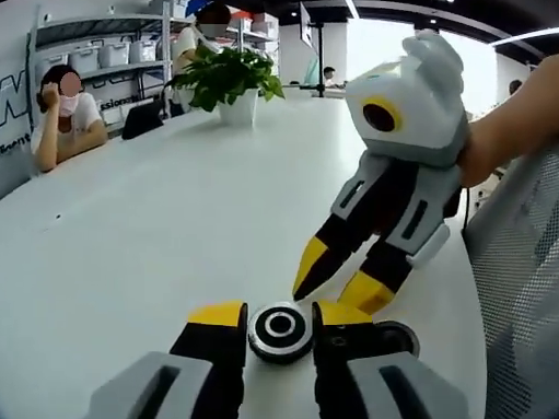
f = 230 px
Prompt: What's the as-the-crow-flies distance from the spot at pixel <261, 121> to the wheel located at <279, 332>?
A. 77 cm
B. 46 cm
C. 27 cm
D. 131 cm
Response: A

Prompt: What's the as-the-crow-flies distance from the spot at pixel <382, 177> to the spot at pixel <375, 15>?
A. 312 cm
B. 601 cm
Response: B

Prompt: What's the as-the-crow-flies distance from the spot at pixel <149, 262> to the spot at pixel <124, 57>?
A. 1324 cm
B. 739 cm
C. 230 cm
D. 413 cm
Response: C

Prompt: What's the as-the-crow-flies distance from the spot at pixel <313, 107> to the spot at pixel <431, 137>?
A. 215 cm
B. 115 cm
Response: B

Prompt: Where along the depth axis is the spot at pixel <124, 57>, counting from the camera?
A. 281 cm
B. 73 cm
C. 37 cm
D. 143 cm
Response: D

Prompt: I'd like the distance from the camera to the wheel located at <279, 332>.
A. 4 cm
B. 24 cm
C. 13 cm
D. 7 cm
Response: C

